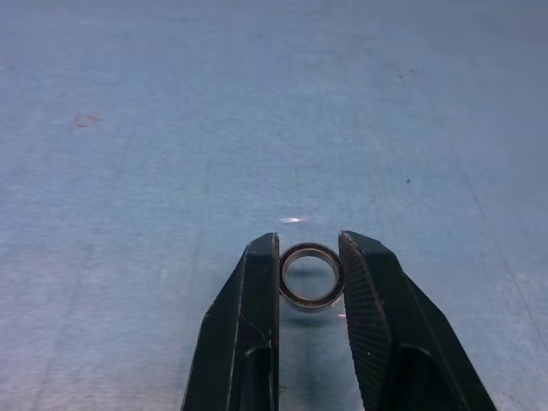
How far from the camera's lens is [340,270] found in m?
0.098

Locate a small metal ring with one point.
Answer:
(312, 275)

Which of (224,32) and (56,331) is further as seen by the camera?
(224,32)

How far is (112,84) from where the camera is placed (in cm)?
20.2

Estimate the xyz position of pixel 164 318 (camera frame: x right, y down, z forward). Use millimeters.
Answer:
(-36, 39, 115)

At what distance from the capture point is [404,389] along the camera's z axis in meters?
0.064

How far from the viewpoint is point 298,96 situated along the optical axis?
196 mm

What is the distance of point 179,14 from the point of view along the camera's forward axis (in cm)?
25.4

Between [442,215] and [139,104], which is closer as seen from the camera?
[442,215]

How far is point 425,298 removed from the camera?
0.071 m

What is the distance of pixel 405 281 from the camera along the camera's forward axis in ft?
0.241

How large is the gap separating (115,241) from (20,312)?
0.037 metres

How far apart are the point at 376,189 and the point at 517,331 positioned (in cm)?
7.8

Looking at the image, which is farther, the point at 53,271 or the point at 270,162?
the point at 270,162

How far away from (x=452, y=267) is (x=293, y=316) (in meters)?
0.072

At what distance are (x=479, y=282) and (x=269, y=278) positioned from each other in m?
0.105

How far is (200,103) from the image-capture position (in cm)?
18.7

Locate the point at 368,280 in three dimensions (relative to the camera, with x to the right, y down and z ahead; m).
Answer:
(0.022, 0.017, 0.074)
